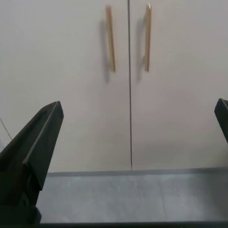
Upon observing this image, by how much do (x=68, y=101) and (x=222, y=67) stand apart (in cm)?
40.5

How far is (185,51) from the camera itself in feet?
1.526

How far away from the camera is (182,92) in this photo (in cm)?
54.0

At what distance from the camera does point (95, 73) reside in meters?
0.508

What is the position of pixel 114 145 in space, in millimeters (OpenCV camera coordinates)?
(3, 105, 688)

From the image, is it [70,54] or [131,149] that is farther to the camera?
[131,149]

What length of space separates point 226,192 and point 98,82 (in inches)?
27.57

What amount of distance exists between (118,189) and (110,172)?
0.083m

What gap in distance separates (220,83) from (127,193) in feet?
1.848

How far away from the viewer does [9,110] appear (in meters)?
0.601

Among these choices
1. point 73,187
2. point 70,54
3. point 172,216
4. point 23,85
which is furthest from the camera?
point 73,187

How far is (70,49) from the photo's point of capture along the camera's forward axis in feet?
1.543

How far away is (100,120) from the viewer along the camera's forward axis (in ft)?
2.013

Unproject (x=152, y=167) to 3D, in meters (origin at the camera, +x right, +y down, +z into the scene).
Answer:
(0.145, 0.203, 0.775)

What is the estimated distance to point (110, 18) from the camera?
1.333 feet

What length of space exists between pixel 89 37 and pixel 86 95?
0.157 m

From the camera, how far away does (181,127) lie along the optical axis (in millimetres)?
629

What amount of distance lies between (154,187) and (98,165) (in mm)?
274

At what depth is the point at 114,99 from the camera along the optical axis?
562 millimetres

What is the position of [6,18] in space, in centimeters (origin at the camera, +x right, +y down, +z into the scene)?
(-22.0, -19.7, 43.4)

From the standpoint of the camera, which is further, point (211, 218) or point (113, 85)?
point (211, 218)

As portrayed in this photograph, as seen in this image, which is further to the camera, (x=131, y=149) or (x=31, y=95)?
(x=131, y=149)

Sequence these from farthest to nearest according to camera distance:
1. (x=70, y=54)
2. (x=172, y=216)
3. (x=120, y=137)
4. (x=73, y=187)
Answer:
1. (x=73, y=187)
2. (x=172, y=216)
3. (x=120, y=137)
4. (x=70, y=54)
